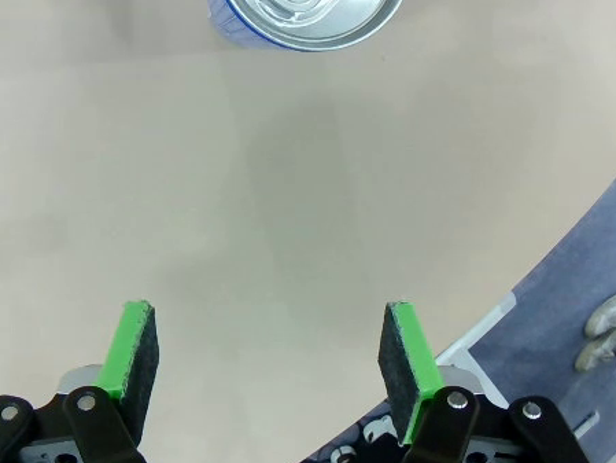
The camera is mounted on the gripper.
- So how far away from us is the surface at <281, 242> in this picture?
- 28.2cm.
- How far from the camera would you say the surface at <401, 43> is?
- 25.5cm.
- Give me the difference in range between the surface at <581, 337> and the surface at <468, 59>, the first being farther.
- 133.5cm.
